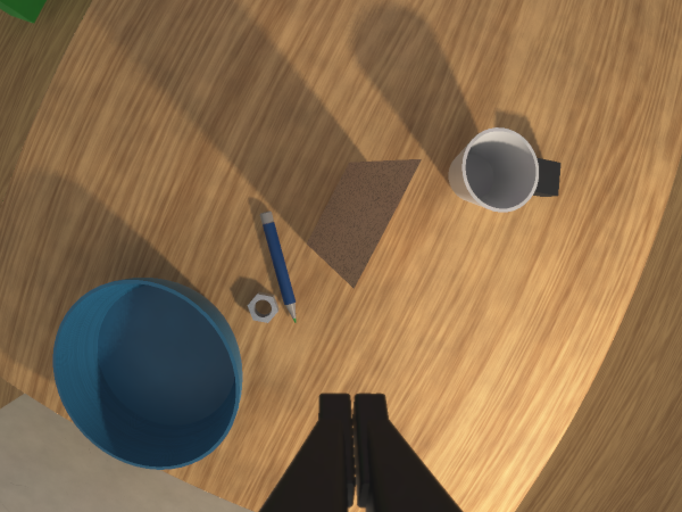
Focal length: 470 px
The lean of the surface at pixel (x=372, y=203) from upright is 12°.
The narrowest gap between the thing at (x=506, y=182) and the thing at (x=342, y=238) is 2.2 inches.
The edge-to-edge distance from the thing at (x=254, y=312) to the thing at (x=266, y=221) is 0.3 inches.
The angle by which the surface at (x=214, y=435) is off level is 84°.
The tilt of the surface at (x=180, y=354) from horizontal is 0°.
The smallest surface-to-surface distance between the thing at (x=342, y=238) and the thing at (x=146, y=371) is 4.0 inches.
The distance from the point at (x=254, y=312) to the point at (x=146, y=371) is 5.3 inches.
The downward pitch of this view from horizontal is 84°.
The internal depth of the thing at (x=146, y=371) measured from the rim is 2.8 inches.
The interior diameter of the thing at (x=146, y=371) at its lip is 6.8 inches.
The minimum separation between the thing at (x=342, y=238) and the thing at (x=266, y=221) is 1.0 inches.
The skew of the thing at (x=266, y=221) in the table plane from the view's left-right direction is 75°.
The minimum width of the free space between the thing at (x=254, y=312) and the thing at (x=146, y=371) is 0.9 inches.
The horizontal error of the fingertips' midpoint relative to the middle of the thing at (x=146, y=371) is 7.3 inches.
